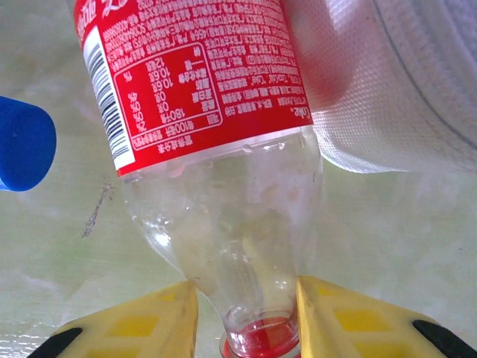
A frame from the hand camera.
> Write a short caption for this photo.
A yellow gripper reaches around the neck of a clear plastic bottle with a red label.
> What's the along-axis gap between the gripper tips and the loose blue cap located at column 22, row 142? Use a full sentence.
The loose blue cap located at column 22, row 142 lies ahead of the gripper tips, along the gripper axis, by 2.0cm.
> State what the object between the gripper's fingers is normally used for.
Holding a drink
> Gripper needs to face the loose blue cap located at column 22, row 142. What's the shift across and up/down? Use a full sentence.
The in-plane displacement between the gripper axis and the loose blue cap located at column 22, row 142 amounts to 7.2cm to the left and 4.4cm up.
> Give the sideways, vertical and forward/back distances from the fingertips to the red-labelled bottle located at column 201, row 97. Use a full sentence.
The three-part move needed to put the fingertips on the red-labelled bottle located at column 201, row 97 is 1.1cm to the left, 6.1cm up and 0.1cm forward.
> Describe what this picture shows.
A clear bottle with a red label lies on a pale greenish surface between a blue object and a whitish mesh-textured item, with its neck between two yellow gripper fingers.
